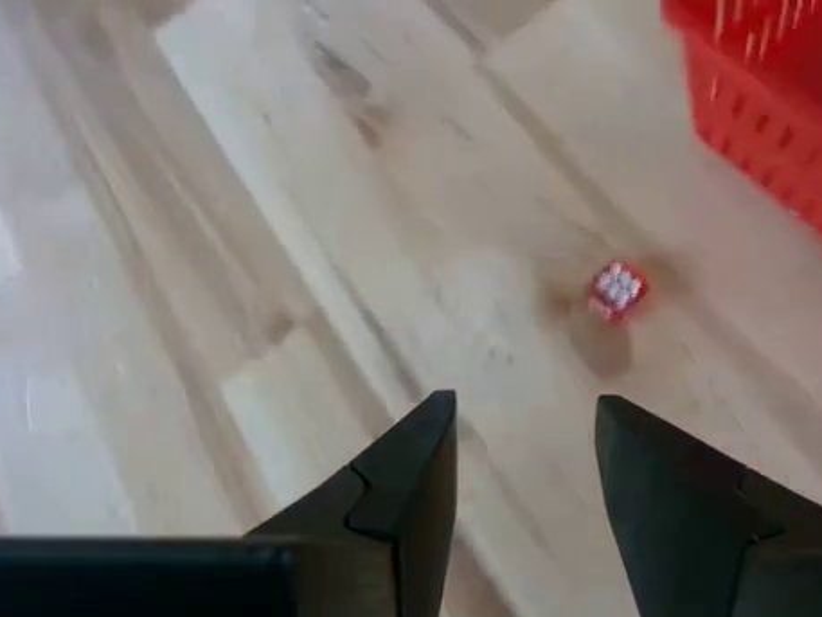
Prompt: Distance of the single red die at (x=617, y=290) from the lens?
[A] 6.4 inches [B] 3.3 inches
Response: [A] 6.4 inches

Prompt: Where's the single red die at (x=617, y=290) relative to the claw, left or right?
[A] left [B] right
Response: [B] right

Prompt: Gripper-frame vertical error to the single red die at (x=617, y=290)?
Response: up 0.4 inches

